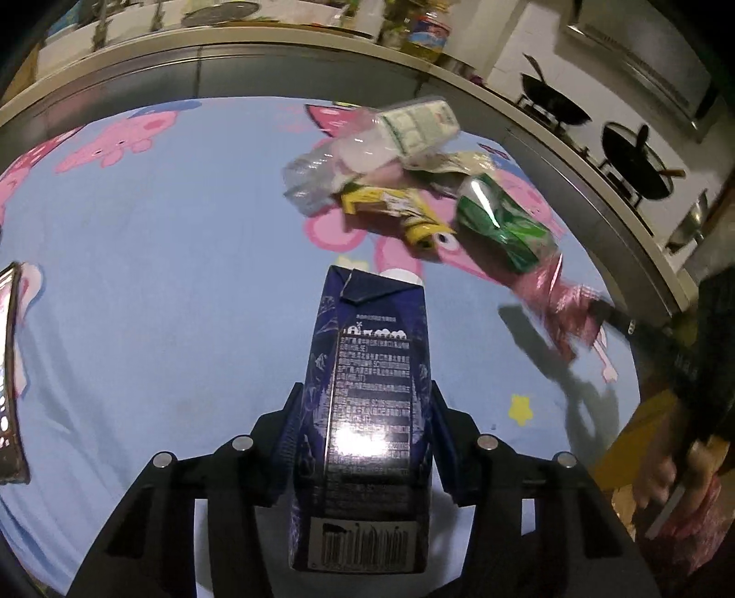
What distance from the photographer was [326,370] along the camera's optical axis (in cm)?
9.9

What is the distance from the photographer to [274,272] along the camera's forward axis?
0.544 ft

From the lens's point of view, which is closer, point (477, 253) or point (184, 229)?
point (184, 229)

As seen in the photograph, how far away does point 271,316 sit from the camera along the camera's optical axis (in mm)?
151

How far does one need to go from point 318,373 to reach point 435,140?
224 millimetres

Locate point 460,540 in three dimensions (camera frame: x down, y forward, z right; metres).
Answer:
(0.127, 0.115, 0.055)

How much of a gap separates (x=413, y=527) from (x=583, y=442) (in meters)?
0.225

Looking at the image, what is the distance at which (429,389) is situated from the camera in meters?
0.099

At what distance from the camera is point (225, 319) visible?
0.463 feet

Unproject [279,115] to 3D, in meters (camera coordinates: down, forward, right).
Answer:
(-0.257, 0.284, -0.109)

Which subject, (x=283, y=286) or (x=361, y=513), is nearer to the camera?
(x=361, y=513)

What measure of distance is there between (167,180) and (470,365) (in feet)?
0.925

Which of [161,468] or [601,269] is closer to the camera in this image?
[161,468]

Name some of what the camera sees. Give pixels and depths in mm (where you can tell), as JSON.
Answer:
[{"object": "crushed green can", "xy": [500, 221], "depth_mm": 215}, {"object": "yellow packet", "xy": [391, 207], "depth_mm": 205}, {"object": "dark blue carton", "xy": [367, 391], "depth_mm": 95}, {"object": "clear plastic bottle", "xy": [367, 147]}, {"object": "desk", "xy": [137, 275], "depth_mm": 132}]

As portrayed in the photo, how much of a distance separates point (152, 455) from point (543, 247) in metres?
0.313

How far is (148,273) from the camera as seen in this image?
13.6 cm

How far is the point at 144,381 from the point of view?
0.108 metres

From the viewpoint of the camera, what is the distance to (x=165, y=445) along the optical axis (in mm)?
98
